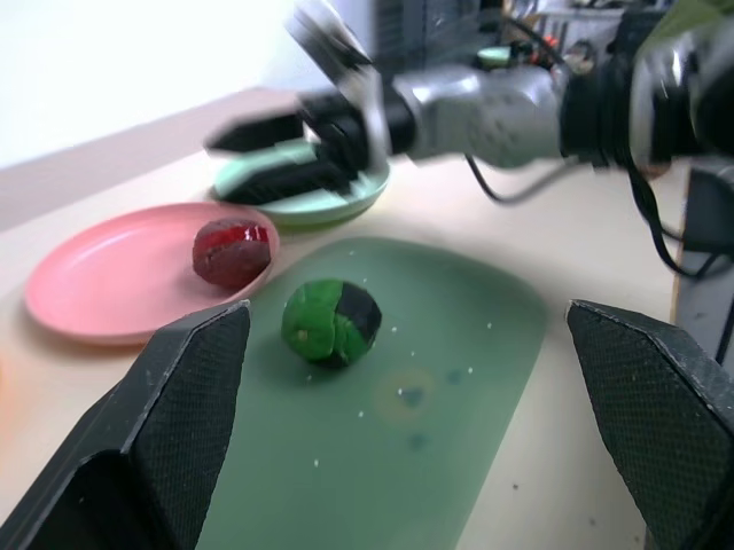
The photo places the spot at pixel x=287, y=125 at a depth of 0.333 m.
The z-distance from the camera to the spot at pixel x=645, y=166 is 0.270 m.
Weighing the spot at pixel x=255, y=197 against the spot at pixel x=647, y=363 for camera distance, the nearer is the spot at pixel x=647, y=363.
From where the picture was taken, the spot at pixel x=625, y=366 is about 0.079 m away.
